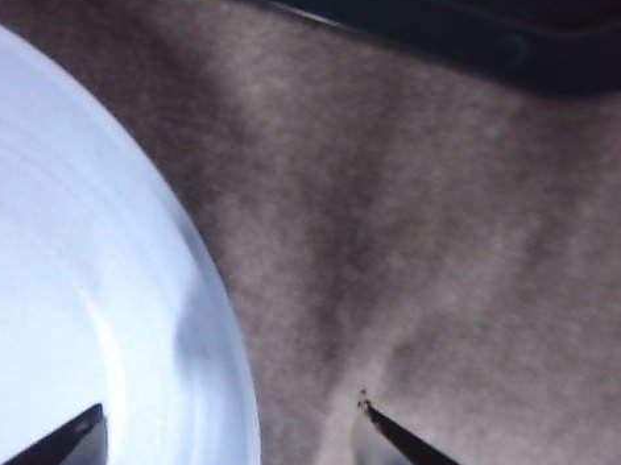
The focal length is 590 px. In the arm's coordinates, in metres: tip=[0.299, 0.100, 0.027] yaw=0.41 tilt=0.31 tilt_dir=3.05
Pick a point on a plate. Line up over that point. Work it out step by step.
Plate: pixel (7, 274)
Where the gripper would land: (233, 415)
Offset right in the picture ≈ -0.066 m
Offset up in the picture ≈ 0.026 m
Picture right, in the arm's axes = (cos(yaw), sin(yaw)) = (cos(0.41), sin(0.41)) = (0.917, 0.399)
Picture up, in the arm's axes = (-sin(yaw), cos(yaw)) = (-0.399, 0.917)
Move = offset right × picture right + offset up × picture up = -0.066 × (0.917, 0.399) + 0.026 × (-0.399, 0.917) = (-0.071, -0.002) m
Target = tip + move = (0.299, 0.100) + (-0.071, -0.002) = (0.228, 0.098) m
Length of the move = √((-0.071)² + (-0.002)²) = 0.071 m
Lined up to begin with (within 0.02 m)? 0.071 ≥ 0.02, so no
